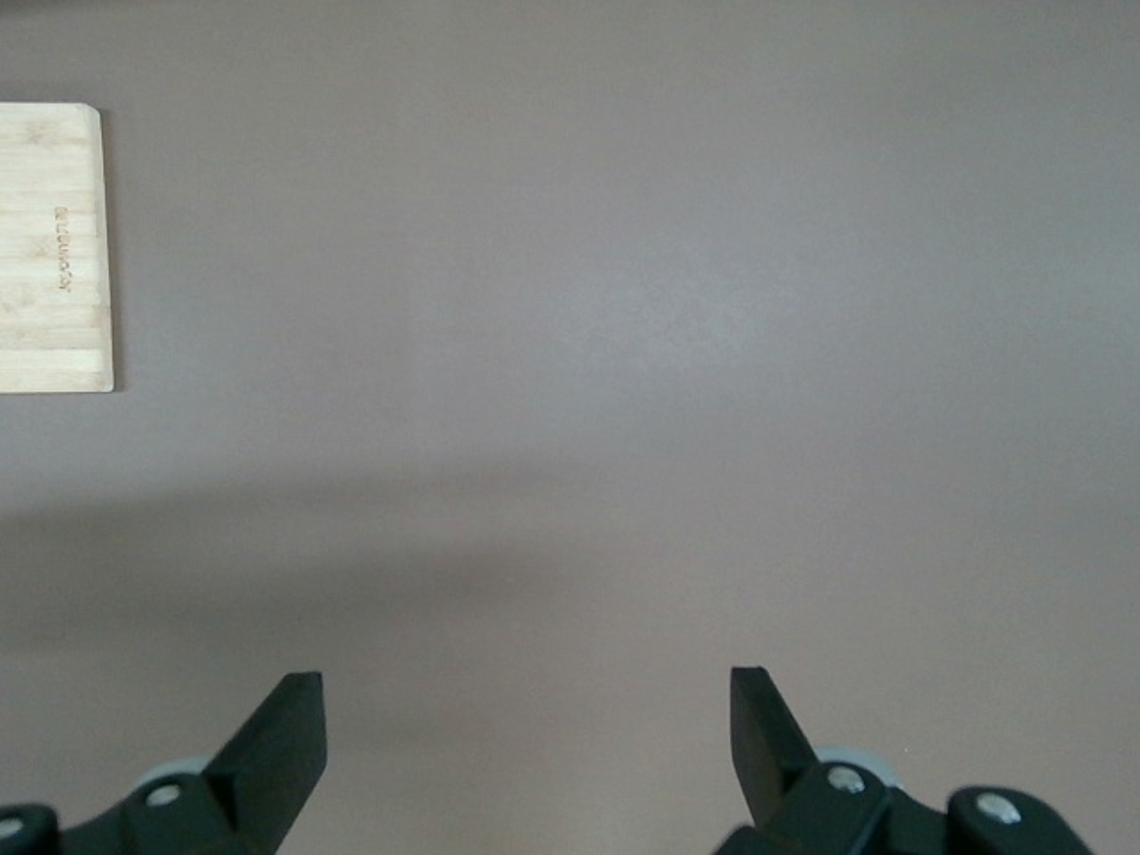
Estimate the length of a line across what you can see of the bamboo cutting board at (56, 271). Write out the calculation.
Actual size: about 24.0 cm
Edges: (56, 390), (57, 104)
Size in the image = sqrt((57 - 56)^2 + (390 - 104)^2) = 286 px
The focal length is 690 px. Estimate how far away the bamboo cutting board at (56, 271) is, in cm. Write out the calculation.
Depth = focal length * actual size / size in the image = 690 * 24.0 / 286 = 57.9 cm
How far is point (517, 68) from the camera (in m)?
0.587
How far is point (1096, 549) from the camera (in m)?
0.618
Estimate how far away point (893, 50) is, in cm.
58.9
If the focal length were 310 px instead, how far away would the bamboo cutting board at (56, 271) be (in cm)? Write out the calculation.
Depth = focal length * actual size / size in the image = 310 * 24.0 / 286 = 26.0 cm
